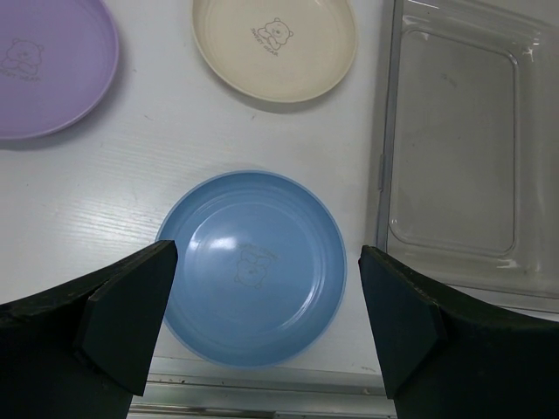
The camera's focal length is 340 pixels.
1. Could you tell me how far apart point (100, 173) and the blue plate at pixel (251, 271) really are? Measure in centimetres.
18.8 centimetres
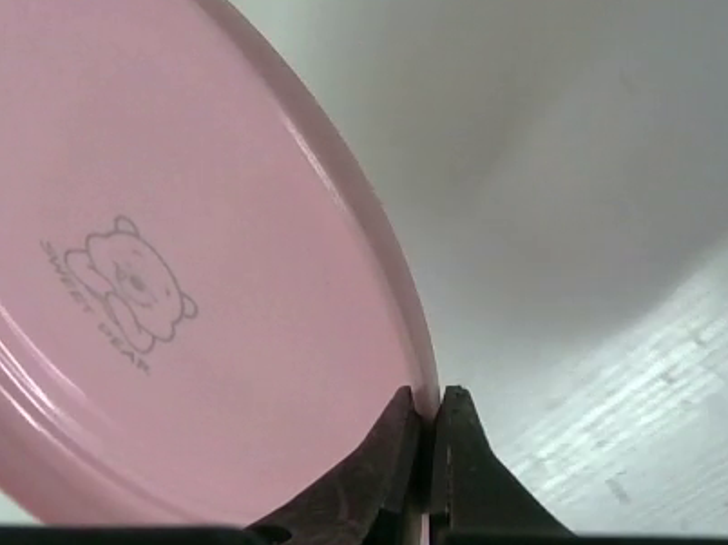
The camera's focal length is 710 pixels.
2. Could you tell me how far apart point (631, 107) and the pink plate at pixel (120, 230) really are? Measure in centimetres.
18.1 centimetres
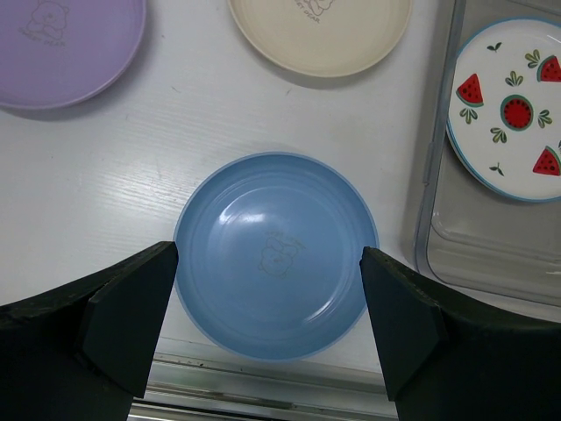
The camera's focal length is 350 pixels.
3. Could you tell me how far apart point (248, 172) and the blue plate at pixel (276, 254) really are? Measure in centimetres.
8.6 centimetres
